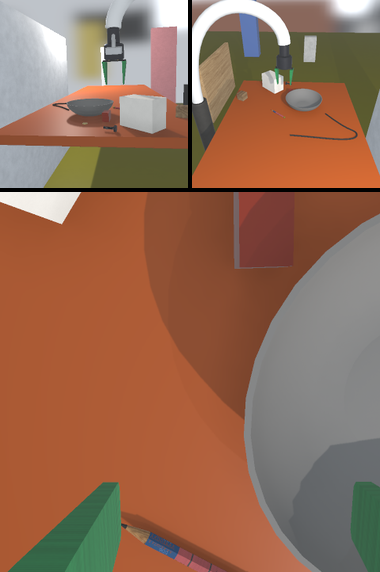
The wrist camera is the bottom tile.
Q1. Give the lateral move that would center the gripper on the bowl. Tell me briefly.
A1. About 7.4 cm to the right, I think.

Q2. Which is nearer the gripper, the pencil or the block at pixel x=264, y=229? Tell me briefly.
A2. The block is nearest.

Q3. Camera-to-bowl range? Tell me briefly.
A3. Close to 23.5 cm.

Q4. In the camera on the hand, the bowl is how much up or down from the gripper center line? Tell me briefly.
A4. It's 1.0 cm up.

